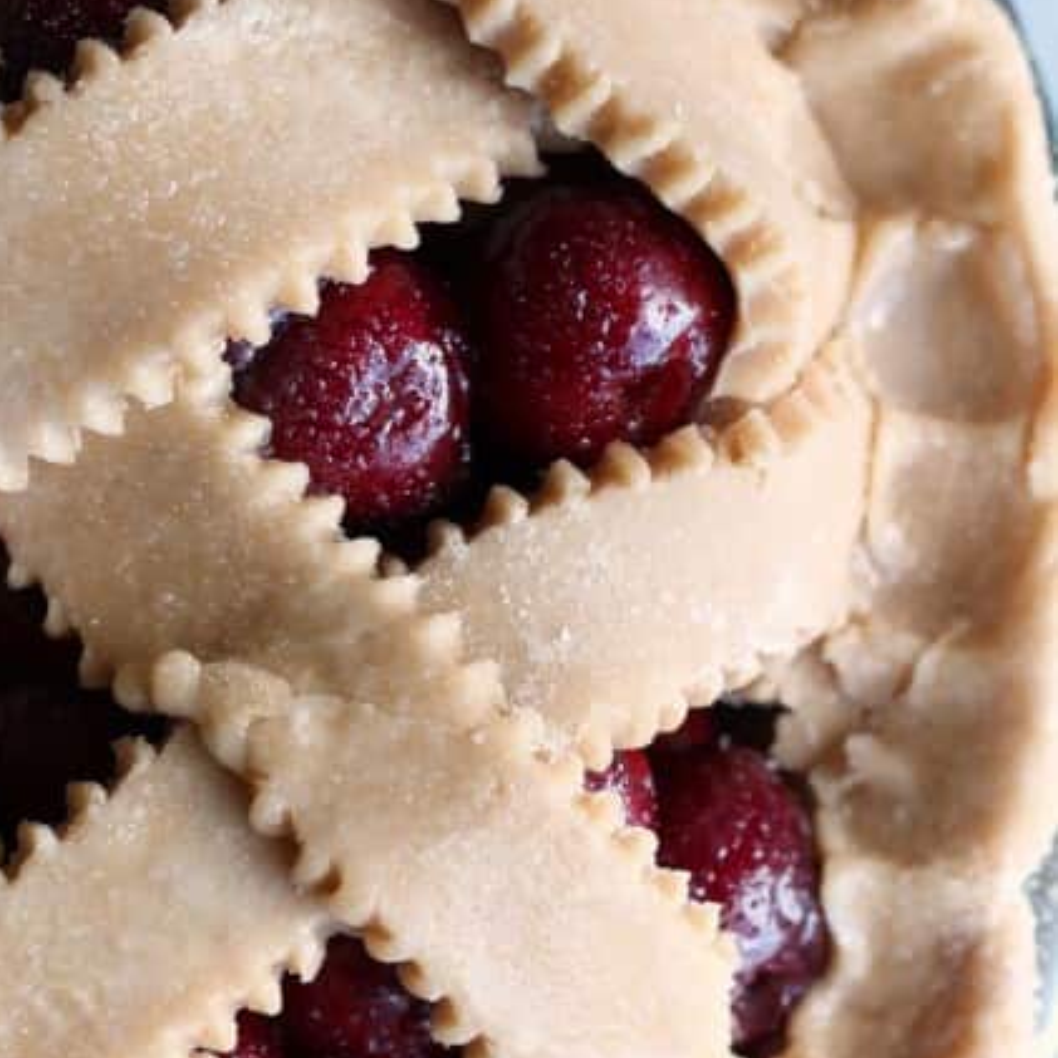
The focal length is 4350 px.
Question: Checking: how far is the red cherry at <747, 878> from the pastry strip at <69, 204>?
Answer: Around 8.5 centimetres.

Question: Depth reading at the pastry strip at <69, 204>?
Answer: The camera is 34.7 centimetres from the pastry strip at <69, 204>.

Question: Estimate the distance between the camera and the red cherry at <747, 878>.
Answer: 37.7 centimetres.

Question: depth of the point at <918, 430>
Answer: The camera is 38.3 centimetres from the point at <918, 430>.

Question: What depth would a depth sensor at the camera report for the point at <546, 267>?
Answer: 36.1 centimetres, roughly.

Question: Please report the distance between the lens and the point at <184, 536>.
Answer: Around 35.0 centimetres.

